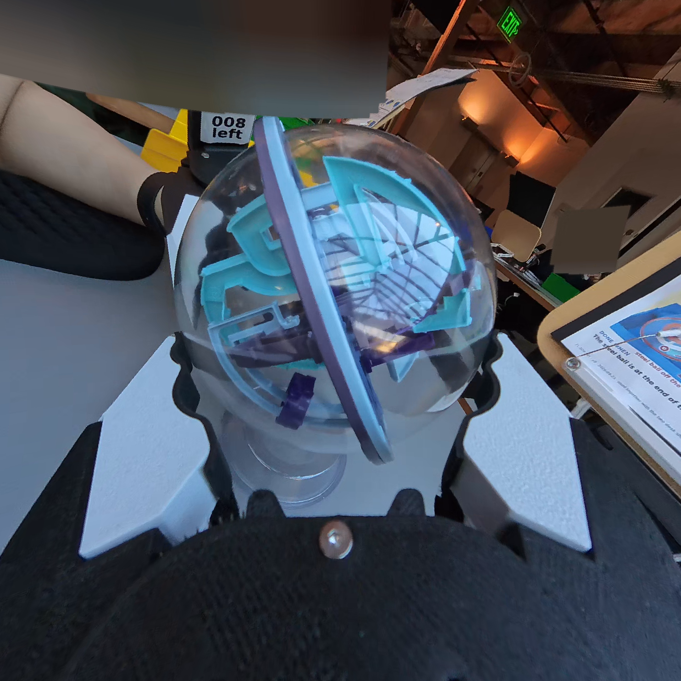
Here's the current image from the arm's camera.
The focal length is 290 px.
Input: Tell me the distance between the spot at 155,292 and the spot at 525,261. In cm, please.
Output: Approximately 217.9 cm.
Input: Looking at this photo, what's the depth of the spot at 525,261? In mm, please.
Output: Around 1887 mm.
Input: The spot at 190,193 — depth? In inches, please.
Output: 7.8 in or so.
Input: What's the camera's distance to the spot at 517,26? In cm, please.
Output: Close to 411.2 cm.
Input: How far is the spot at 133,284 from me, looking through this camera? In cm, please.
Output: 28.8 cm.
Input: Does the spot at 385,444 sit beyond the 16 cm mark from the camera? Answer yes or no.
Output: no
